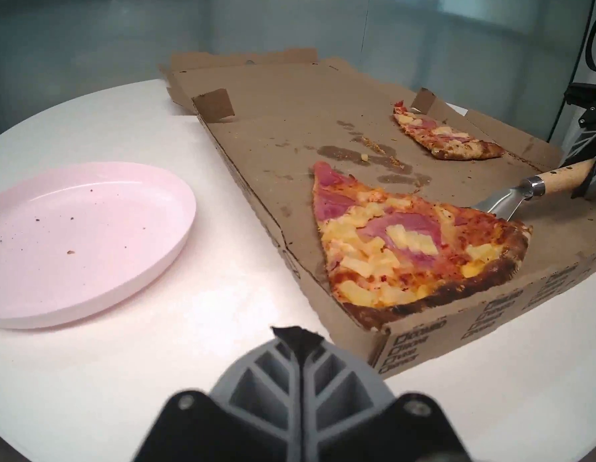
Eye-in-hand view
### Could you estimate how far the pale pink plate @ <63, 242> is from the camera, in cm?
21.7 centimeters.

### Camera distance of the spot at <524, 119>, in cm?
142.1 centimeters.

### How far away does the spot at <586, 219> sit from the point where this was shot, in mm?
310 millimeters.

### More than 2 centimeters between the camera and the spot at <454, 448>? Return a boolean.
True

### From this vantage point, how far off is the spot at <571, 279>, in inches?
7.8 inches.

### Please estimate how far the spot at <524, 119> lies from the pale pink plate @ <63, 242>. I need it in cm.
181.7 centimeters.

